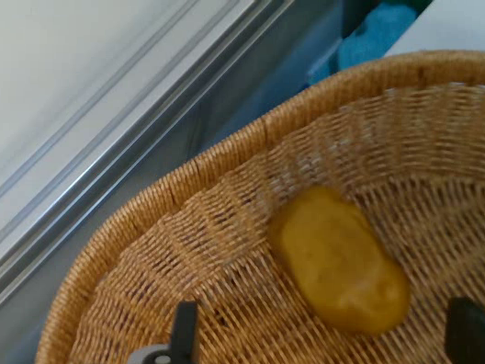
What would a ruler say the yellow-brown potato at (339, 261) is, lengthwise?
roughly 9.2 centimeters

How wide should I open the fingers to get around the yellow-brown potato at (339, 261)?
roughly 5.3 centimeters

